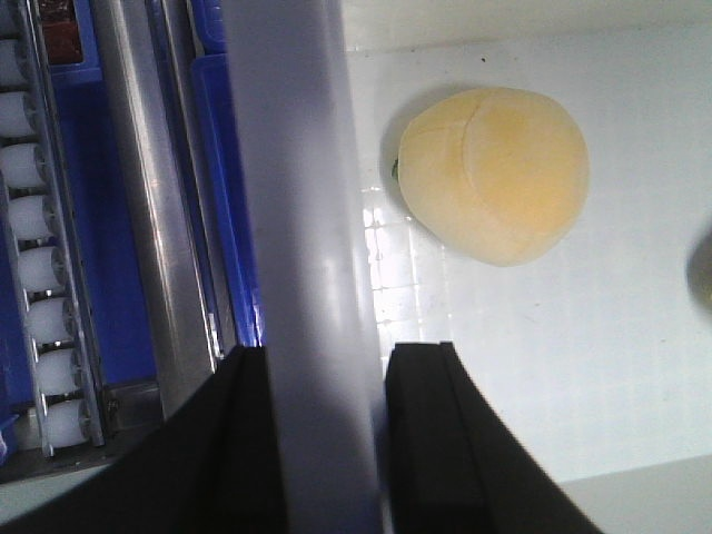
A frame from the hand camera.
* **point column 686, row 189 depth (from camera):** 318mm
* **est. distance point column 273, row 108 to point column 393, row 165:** 222mm
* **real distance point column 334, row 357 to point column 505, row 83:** 263mm
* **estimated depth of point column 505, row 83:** 296mm
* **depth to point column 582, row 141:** 262mm
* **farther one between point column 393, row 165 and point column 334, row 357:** point column 393, row 165
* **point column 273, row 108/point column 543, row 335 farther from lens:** point column 543, row 335
